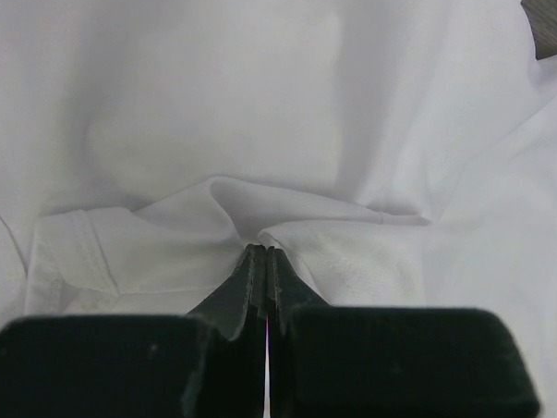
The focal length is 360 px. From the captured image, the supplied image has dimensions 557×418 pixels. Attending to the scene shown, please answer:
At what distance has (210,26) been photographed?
0.484 ft

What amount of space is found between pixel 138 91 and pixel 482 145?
17.4cm

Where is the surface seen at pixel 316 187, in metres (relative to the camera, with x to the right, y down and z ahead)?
(0.018, -0.010, 0.172)

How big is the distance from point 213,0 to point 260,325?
0.128 meters

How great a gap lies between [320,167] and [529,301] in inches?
9.06

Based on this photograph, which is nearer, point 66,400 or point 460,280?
point 66,400

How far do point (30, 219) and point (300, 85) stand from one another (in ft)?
0.421

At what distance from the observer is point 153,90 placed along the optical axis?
14.8cm

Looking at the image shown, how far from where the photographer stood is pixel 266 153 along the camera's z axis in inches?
6.56

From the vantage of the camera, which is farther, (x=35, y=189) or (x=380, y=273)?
(x=380, y=273)

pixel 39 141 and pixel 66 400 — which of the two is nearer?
pixel 66 400

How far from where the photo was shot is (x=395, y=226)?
0.581 ft

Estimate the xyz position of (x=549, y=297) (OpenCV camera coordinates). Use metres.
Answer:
(0.218, 0.071, 0.292)

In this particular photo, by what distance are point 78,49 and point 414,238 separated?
0.554ft

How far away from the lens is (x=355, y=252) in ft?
0.553

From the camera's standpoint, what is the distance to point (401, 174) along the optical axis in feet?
0.571

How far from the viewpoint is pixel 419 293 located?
19.6 cm

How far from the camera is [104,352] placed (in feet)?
0.104

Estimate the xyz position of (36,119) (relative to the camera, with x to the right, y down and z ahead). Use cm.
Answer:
(-9.3, -3.4, 13.6)

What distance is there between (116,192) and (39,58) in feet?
0.185

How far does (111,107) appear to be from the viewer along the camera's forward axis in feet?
0.474

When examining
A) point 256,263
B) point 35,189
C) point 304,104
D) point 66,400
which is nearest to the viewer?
point 66,400

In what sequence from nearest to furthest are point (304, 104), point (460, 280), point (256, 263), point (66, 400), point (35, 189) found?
point (66, 400), point (256, 263), point (35, 189), point (304, 104), point (460, 280)
